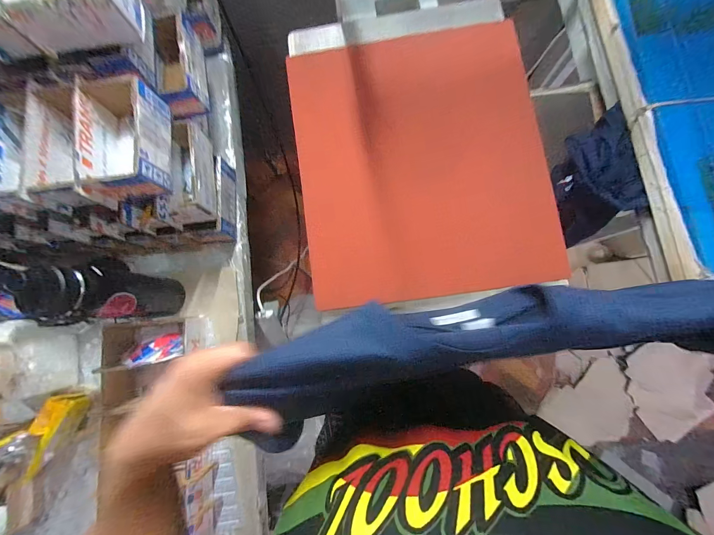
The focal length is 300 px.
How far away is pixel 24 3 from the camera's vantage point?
0.379 meters

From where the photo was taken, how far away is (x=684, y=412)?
4.140ft

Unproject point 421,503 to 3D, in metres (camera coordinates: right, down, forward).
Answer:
(0.045, 0.165, 0.212)

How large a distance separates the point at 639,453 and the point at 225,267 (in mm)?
1762

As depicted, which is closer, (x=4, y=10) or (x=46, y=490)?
(x=4, y=10)

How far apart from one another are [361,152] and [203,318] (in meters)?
0.448

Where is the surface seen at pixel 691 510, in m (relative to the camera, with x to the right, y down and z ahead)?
(1.337, 0.972, 1.218)

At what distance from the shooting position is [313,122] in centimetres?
53.1

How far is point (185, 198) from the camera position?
0.572 meters

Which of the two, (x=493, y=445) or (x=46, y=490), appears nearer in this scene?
(x=493, y=445)

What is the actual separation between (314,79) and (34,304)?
52.1 cm

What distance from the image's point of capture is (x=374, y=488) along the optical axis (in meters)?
0.231

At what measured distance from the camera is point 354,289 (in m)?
0.489

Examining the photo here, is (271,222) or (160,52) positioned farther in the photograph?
(271,222)

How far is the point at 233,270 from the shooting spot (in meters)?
0.630

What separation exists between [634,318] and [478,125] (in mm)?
356

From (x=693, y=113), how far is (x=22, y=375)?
113.8cm

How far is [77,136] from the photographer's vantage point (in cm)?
43.1

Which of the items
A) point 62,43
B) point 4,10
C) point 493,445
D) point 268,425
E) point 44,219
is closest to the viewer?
point 268,425

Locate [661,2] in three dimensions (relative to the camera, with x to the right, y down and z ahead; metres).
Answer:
(0.479, -0.417, 0.479)

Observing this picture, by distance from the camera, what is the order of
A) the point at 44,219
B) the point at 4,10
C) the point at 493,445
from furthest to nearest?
the point at 44,219
the point at 4,10
the point at 493,445

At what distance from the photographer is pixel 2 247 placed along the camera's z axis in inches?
21.85

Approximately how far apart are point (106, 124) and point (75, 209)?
148 mm
